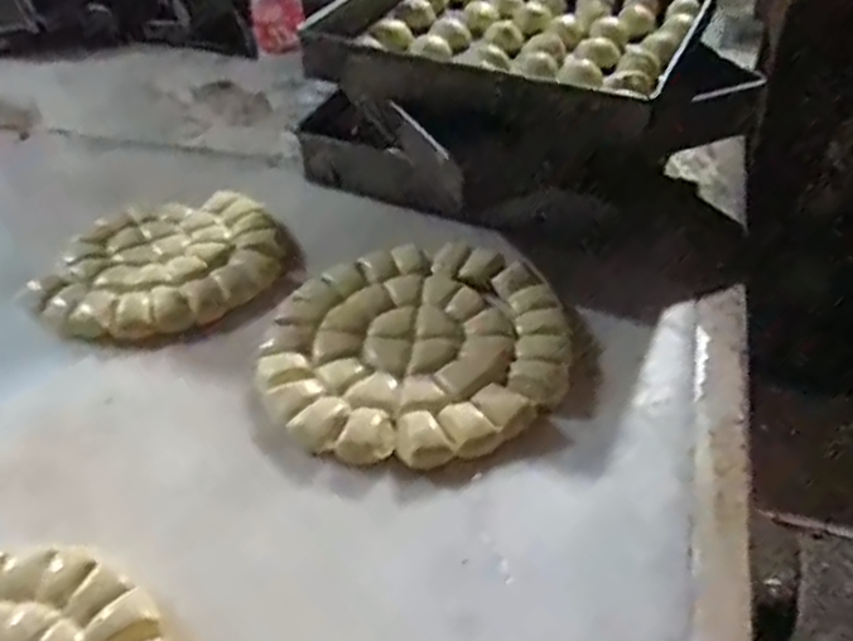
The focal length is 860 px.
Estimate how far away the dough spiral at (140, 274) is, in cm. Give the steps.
Opposite edges: (24, 298), (289, 242)
Actual size ≈ 31.1 cm
Size in the image = √((289 − 24)² + (298 − 242)²) = 271 px
Distance from the camera = focal length × actual size / size in the image = 860 × 31.1 / 271 = 98.7 cm
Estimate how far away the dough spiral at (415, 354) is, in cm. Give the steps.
Opposite edges: (258, 354), (573, 354)
Actual size ≈ 32.5 cm
Size in the image = 573 − 258 = 315 px
Distance from the camera = focal length × actual size / size in the image = 860 × 32.5 / 315 = 88.7 cm
